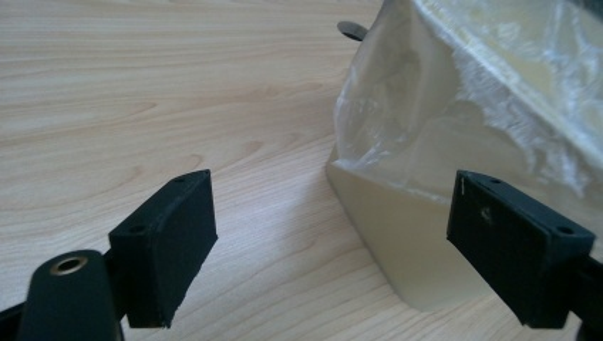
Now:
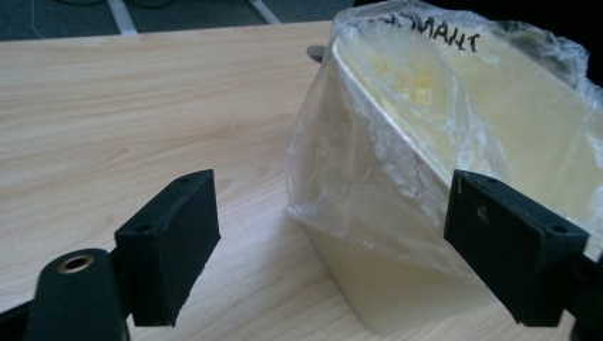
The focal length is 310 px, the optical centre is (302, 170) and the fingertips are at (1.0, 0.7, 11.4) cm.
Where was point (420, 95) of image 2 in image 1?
[503, 31]
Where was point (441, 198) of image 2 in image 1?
[538, 132]
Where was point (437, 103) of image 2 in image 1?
[525, 37]
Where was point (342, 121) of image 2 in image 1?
[405, 63]
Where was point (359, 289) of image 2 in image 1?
[396, 261]
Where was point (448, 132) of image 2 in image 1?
[545, 63]
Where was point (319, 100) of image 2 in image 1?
[377, 43]
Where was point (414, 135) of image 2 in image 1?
[503, 66]
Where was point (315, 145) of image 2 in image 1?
[367, 95]
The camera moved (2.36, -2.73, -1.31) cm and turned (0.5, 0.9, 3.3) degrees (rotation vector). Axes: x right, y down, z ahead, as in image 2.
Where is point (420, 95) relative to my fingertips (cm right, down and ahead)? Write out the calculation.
Match in image 1: (503, 31)
Lens distortion: small
With the camera's turn undone = (503, 31) rotated by (-0.5, -0.9, -3.3) degrees = (487, 25)
Disparity in y = 25 - 95 = -70 px
Pixels from centre = 25 - 170 = -145 px
Depth = (focal length * move down - pixels from centre * move ahead) / disparity = (310 * (-2.73) - (-145) * (-1.31)) / (-70) = (-846.3 - 189.95) / (-70) = -1036.25 / (-70) = 14.8 cm
Right of the camera = (x - centre x) * depth / focal length = (420 - 302) * 14.8 / 310 = 5.6 cm
Down from the camera = (y - centre y) * depth / focal length = (95 - 170) * 14.8 / 310 = -3.6 cm
From the fingertips = (right, down, depth) - fingertips = (5.6, -3.6, 14.8) - (1.0, 0.7, 11.4) = (4.6, -4.3, 3.4) cm
Is that point where the fingertips would close? no
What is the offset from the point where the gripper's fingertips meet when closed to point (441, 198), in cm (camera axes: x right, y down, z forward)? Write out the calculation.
Match in image 1: (538, 132)
Lens distortion: small
With the camera's turn undone = (538, 132) rotated by (-0.5, -0.9, -3.3) degrees = (528, 122)
Disparity in x = 528 - 441 = 87 px
Pixels from centre = 528 - 302 = 226 px
Depth = (focal length * move right - pixels from centre * move ahead) / disparity = (310 * 2.36 - 226 * (-1.31)) / 87 = (731.6 - (-296.06)) / 87 = 1027.66 / 87 = 11.8 cm
Right of the camera = (x - centre x) * depth / focal length = (441 - 302) * 11.8 / 310 = 5.3 cm
Down from the camera = (y - centre y) * depth / focal length = (198 - 170) * 11.8 / 310 = 1.1 cm
From the fingertips = (right, down, depth) - fingertips = (5.3, 1.1, 11.8) - (1.0, 0.7, 11.4) = (4.3, 0.4, 0.4) cm
Is that point where the fingertips would close? maybe
